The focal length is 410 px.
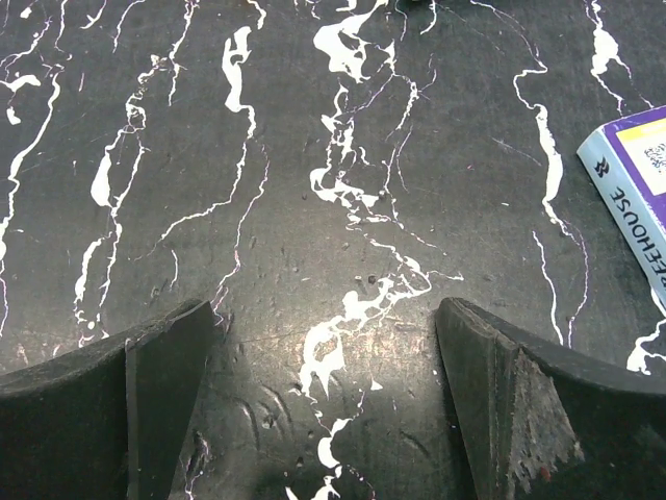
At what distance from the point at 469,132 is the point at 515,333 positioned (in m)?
0.109

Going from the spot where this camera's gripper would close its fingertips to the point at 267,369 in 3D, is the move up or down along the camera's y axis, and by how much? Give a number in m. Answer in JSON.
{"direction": "down", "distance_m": 0.026}

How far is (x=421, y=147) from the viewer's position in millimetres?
181

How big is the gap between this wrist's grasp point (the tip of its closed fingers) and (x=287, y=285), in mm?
18

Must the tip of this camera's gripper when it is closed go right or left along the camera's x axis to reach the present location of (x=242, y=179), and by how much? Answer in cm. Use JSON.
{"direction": "left", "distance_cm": 3.2}

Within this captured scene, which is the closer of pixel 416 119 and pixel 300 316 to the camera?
pixel 300 316

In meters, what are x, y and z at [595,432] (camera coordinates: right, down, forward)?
(0.043, 0.029, 0.066)

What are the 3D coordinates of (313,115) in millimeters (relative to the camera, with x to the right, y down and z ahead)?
(-9, -64, 189)

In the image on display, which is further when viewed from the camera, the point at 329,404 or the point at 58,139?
the point at 58,139

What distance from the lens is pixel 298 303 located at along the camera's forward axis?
0.527 feet

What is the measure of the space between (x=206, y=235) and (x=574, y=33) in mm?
201

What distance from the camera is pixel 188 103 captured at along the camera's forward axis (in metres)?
0.195

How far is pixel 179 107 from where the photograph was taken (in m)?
0.194

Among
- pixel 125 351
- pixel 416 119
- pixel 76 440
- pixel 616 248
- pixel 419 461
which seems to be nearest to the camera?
pixel 76 440

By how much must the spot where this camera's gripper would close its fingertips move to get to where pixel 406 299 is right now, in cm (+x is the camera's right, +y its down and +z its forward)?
(3.6, 0.1, 1.0)

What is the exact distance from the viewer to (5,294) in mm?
167

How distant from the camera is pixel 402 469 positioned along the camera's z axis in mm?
140

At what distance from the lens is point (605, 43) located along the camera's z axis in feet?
0.643

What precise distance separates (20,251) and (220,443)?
0.119 m

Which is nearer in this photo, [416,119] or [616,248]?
[616,248]

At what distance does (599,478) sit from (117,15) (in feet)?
0.898

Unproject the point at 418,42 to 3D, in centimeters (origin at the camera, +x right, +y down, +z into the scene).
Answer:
(4.2, -10.5, 20.1)

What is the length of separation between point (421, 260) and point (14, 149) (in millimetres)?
195

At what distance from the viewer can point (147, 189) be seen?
180mm

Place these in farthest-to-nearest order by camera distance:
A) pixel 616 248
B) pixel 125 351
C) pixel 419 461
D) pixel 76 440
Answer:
1. pixel 616 248
2. pixel 419 461
3. pixel 125 351
4. pixel 76 440

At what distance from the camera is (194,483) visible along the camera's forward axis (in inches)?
5.56

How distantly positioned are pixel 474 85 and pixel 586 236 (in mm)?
85
